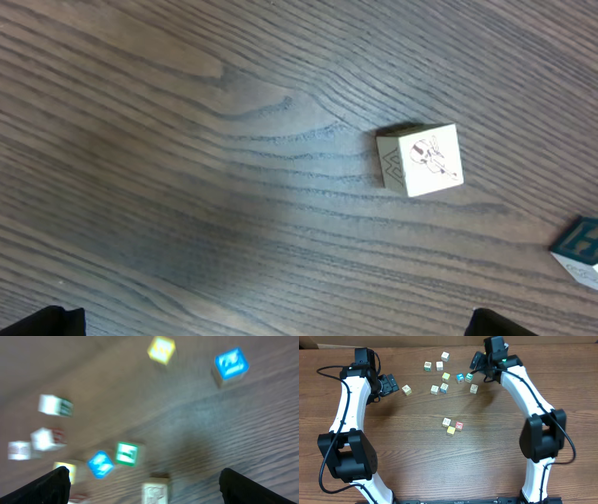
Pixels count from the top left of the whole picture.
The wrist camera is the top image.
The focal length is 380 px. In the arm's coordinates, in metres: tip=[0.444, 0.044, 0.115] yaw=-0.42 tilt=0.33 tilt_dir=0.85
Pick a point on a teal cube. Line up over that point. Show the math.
Teal cube: at (594, 253)
Where the gripper would land: (236, 225)
Error right in the image ≈ 0.201 m
Error up in the image ≈ -0.013 m
Image right, in the arm's axes = (cos(yaw), sin(yaw)) = (cos(-0.42), sin(-0.42)) = (0.913, -0.408)
Image up, in the arm's axes = (-sin(yaw), cos(yaw)) = (0.408, 0.913)
Move = error right × image right + error up × image up = 0.201 × (0.913, -0.408) + (-0.013) × (0.408, 0.913) = (0.178, -0.094) m
Goal = tip + move = (0.444, 0.044) + (0.178, -0.094) = (0.622, -0.050) m
Distance to move = √(0.178² + (-0.094)²) = 0.201 m
Lined up before moving (within 0.02 m)? 0.201 ≥ 0.02, so no
